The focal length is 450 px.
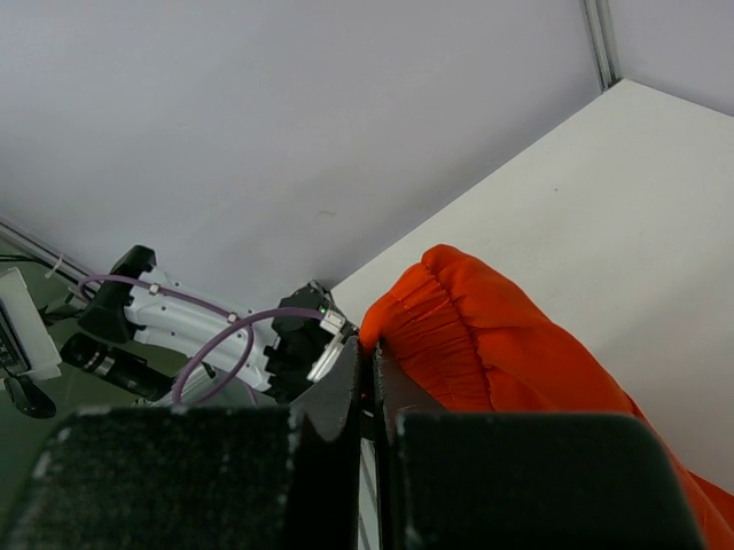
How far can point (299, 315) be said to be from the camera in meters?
0.489

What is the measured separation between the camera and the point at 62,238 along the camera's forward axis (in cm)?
79.5

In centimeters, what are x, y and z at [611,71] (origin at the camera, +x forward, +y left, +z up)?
(87.1, -47.0, 40.6)

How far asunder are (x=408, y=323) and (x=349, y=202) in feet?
2.542

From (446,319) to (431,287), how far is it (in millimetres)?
13

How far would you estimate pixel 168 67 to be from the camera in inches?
26.58

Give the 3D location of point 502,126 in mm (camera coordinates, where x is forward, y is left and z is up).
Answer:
(906, -265, 308)

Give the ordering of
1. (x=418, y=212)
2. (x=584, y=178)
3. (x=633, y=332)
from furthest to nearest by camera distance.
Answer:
1. (x=418, y=212)
2. (x=584, y=178)
3. (x=633, y=332)

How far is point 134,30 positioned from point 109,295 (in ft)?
1.282

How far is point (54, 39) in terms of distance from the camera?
2.018 feet

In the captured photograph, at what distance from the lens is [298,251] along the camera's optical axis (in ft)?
3.141

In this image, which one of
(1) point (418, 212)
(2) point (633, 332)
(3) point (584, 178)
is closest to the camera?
(2) point (633, 332)

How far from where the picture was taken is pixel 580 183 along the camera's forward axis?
2.405ft

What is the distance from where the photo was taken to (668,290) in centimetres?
56.3

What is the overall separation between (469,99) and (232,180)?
18.52 inches

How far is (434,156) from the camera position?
906 mm

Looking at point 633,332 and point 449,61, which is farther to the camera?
point 449,61

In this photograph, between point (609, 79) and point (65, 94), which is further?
point (609, 79)

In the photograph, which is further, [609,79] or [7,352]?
[609,79]

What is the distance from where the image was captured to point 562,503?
1.50 inches

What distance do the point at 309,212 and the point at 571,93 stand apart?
58.4 cm

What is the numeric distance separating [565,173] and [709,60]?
241 mm

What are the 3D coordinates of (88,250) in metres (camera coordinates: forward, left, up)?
(0.821, 0.524, 0.052)
